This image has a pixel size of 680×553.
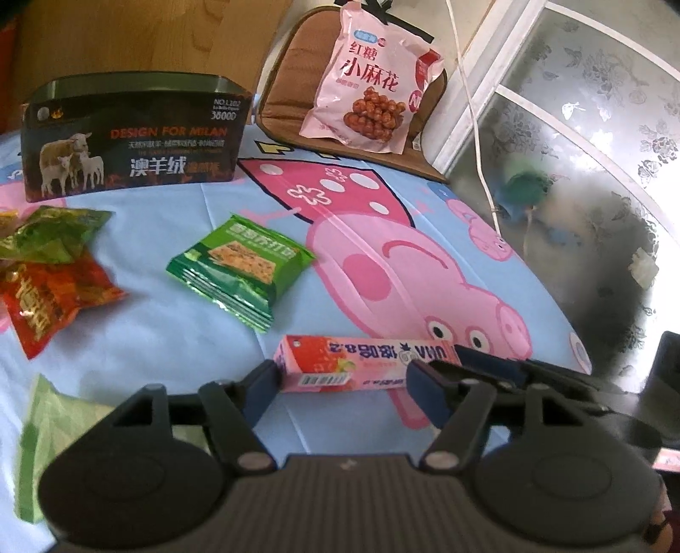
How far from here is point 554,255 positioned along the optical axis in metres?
0.520

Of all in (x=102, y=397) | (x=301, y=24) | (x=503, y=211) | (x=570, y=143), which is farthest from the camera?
(x=503, y=211)

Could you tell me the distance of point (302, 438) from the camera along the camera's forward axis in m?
0.140

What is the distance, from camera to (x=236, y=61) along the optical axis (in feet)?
1.180

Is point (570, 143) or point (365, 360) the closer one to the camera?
point (365, 360)

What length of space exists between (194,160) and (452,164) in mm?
602

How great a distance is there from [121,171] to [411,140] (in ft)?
1.897

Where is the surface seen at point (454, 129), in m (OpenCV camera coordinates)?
(0.242, -0.370, 0.620)

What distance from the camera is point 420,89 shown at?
1.467ft

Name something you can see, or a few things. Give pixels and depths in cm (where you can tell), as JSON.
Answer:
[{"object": "frosted window", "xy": [595, 128]}, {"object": "green cracker pack", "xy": [240, 272], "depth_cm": 16.6}, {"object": "brown cushion", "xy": [285, 81], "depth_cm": 41.7}, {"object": "blue cartoon-pig bedsheet", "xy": [149, 340], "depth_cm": 13.6}, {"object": "big pink snack bag", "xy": [372, 81], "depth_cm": 39.1}]

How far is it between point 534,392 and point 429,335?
5.74 inches

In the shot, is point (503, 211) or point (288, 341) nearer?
point (288, 341)

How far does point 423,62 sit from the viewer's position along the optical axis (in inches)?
16.79

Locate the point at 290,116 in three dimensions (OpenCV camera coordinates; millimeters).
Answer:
(-97, -295, 466)

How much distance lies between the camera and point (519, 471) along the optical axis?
0.050 m

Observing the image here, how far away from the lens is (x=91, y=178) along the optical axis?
6.81 inches

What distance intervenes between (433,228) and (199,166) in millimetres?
266

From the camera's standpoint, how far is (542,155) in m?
0.496
